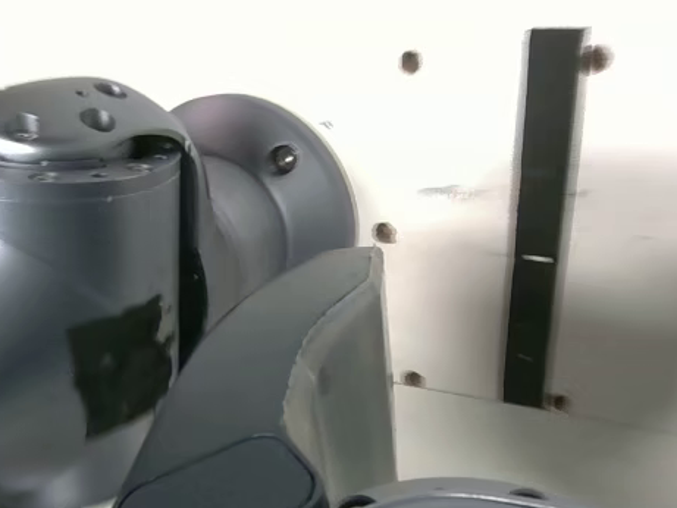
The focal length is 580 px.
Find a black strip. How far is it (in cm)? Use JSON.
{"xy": [554, 78], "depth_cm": 19.5}
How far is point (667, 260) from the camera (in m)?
0.21
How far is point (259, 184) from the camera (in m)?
0.22
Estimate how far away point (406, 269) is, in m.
0.24
